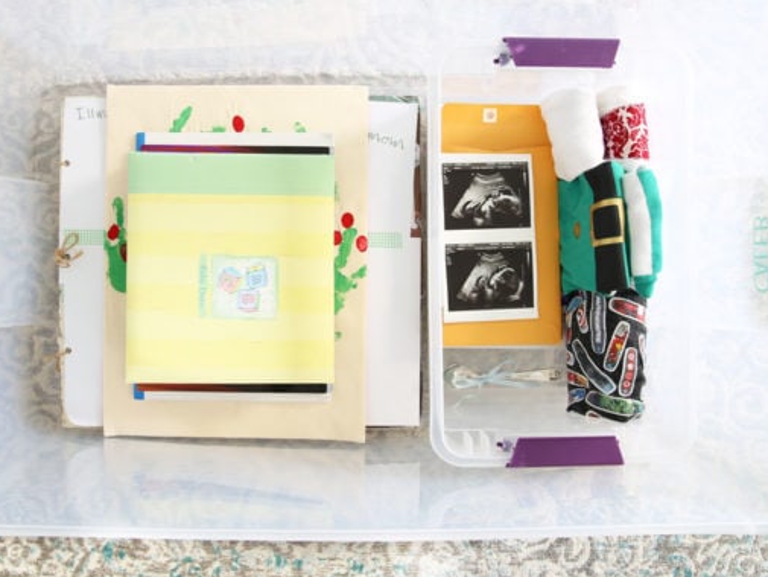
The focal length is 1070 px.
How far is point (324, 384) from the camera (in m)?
0.89
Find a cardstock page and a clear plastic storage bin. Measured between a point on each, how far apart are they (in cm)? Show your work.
Cardstock page: at (344, 271), depth ~ 89.8 cm
Clear plastic storage bin: at (440, 52), depth ~ 85.7 cm
Gap in the image plane ~ 19.2 cm
Depth gap = 89.8 - 85.7 = 4.1 cm
Straight-line distance = sqrt(gap in the image plane**2 + depth gap**2) = sqrt(19.2**2 + 4.1**2) = 19.6 cm
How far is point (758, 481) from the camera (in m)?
0.84
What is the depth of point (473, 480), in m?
0.85
